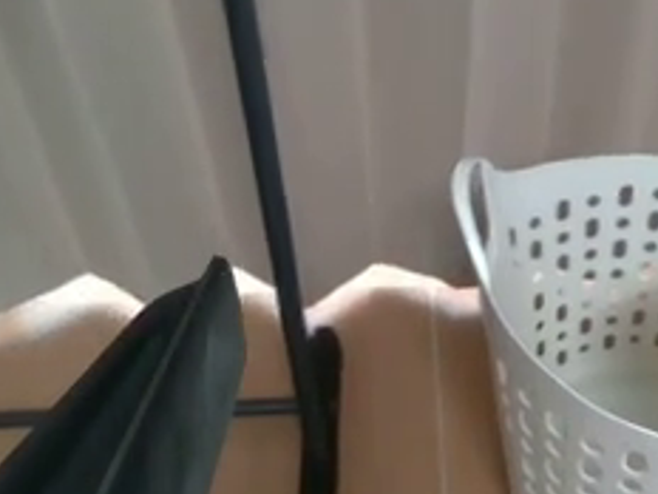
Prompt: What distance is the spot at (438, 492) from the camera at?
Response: 1.01 m or so.

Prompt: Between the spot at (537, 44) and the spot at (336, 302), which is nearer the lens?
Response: The spot at (537, 44) is closer to the camera.

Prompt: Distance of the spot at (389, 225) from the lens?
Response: About 1.25 m from the camera.

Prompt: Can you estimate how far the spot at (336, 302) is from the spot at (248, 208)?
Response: Around 0.17 m, point to point.

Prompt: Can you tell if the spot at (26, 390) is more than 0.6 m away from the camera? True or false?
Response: True.

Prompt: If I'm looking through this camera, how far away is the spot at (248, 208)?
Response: Approximately 1.22 m.

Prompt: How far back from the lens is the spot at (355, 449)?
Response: The camera is 1.08 m from the spot at (355, 449).

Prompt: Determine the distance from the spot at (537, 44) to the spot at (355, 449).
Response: I get 0.51 m.

